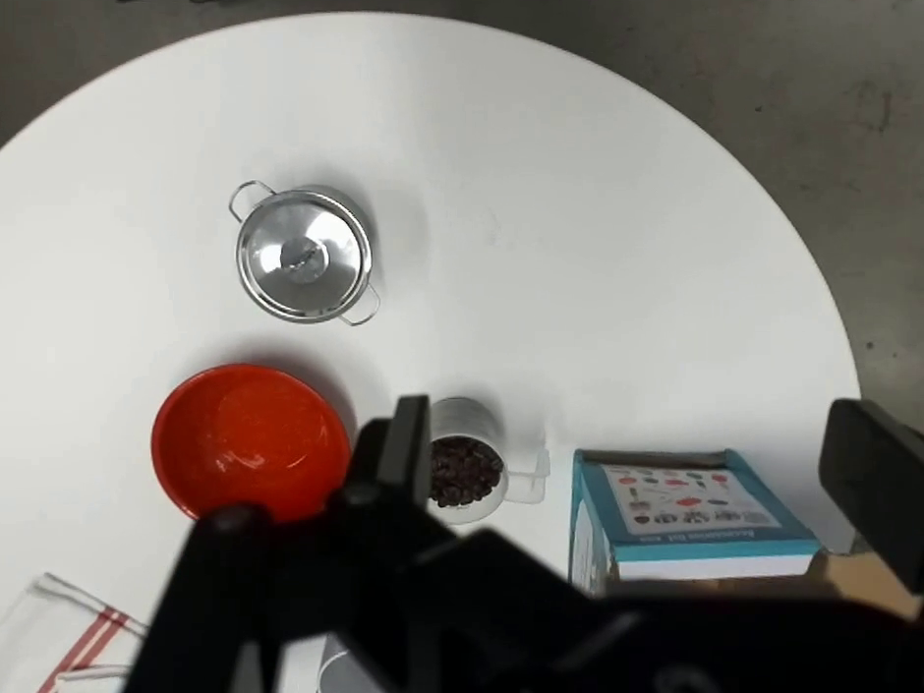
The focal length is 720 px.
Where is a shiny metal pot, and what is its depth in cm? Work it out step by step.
Location: (306, 261)
Opposite edges: (237, 262), (370, 244)
Span in pixels = sqrt((370 - 237)**2 + (262 - 244)**2) = 134 px
True span ~ 9.7 cm
Depth = focal length * true span / span in pixels = 720 * 9.7 / 134 = 52.1 cm
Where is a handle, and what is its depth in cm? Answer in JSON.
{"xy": [245, 185], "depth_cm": 57.4}
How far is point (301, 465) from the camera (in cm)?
66.5
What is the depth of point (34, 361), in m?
0.630
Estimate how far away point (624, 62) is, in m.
1.277
